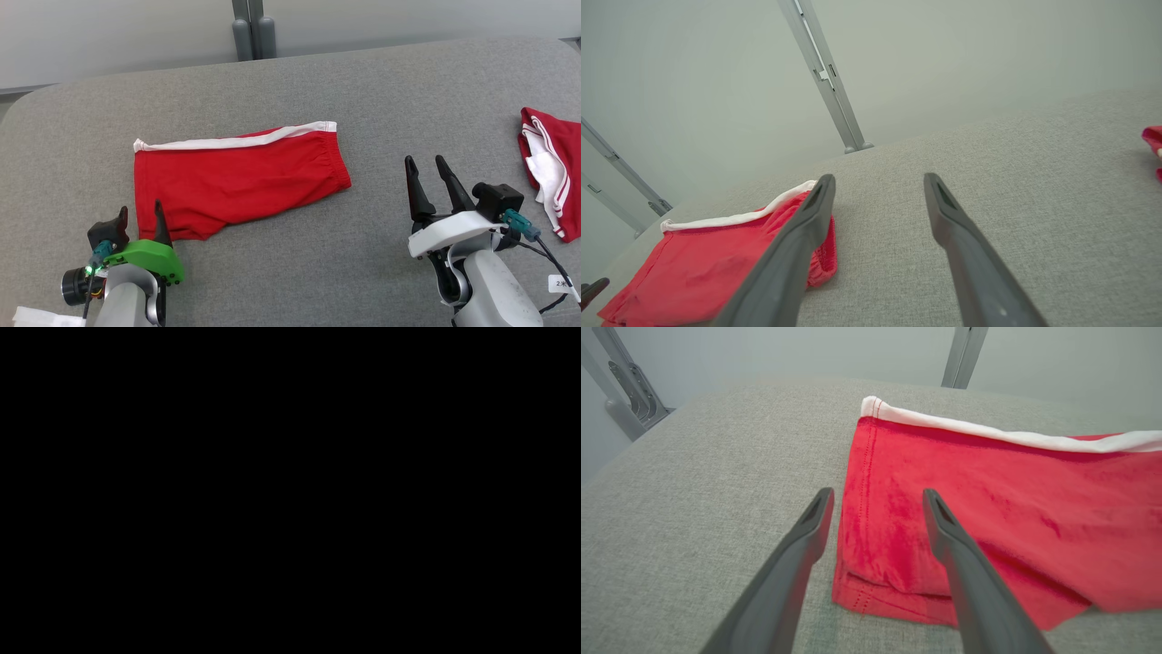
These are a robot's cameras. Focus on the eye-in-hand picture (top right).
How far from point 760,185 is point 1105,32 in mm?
854

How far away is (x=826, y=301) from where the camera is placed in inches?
7.80

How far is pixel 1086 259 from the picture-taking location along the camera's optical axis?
15.9cm

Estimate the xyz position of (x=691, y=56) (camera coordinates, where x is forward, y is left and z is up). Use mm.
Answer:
(651, 545, 323)

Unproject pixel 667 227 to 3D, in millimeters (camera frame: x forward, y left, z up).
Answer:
(342, 322, -100)

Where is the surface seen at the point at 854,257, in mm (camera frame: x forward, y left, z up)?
(225, 18, -94)

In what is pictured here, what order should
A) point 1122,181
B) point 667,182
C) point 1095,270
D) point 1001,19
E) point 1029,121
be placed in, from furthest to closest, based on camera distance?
point 667,182
point 1001,19
point 1029,121
point 1122,181
point 1095,270

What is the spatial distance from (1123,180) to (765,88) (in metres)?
0.784

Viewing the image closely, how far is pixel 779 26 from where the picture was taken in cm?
58.4

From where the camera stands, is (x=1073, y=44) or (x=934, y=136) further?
(x=1073, y=44)

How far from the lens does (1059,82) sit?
57.0 cm

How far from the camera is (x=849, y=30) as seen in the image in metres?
0.568

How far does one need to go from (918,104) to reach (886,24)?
0.225 meters

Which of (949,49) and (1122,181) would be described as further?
(949,49)

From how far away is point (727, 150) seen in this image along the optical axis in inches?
32.93

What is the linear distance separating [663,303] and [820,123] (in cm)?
58.4

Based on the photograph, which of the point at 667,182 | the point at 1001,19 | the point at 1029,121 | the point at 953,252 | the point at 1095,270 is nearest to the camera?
the point at 953,252

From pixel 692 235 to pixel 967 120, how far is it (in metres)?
0.683

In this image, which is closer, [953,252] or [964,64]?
[953,252]

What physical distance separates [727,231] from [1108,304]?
0.393m

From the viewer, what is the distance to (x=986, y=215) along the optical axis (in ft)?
0.703

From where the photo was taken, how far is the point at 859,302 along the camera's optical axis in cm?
18.8

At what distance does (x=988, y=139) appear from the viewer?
1.040ft
